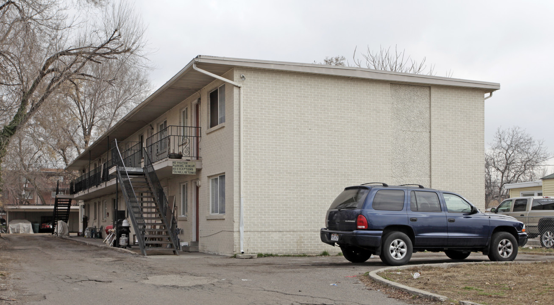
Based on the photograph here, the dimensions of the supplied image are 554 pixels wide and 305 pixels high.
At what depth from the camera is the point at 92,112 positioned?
4853 cm

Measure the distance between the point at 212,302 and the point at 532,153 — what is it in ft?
165

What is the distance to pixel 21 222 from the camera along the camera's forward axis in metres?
55.8

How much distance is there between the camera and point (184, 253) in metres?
17.5

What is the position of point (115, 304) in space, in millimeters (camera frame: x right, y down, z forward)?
(-2229, 2097, 7469)

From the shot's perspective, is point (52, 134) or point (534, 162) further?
point (534, 162)

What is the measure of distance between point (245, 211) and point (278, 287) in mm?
6966

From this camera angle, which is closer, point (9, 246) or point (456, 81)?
point (456, 81)

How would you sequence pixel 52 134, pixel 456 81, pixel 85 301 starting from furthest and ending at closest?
1. pixel 52 134
2. pixel 456 81
3. pixel 85 301

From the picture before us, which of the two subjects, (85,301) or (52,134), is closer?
(85,301)

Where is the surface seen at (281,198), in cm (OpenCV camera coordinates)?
(14, 138, 1622)

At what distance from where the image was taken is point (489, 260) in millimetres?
13094

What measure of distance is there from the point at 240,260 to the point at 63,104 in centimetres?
1308

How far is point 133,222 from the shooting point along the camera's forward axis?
16859 mm

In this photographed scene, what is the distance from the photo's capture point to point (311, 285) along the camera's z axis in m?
9.09

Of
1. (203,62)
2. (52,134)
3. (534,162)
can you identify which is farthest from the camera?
(534,162)

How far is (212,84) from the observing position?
17797 millimetres

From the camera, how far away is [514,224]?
12859mm

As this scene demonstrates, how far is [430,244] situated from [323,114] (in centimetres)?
627

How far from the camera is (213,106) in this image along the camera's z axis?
1816cm

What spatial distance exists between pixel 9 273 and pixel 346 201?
7.39 meters

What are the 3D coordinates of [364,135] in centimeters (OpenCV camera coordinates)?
(280, -55, 1738)

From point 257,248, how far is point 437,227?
563 cm
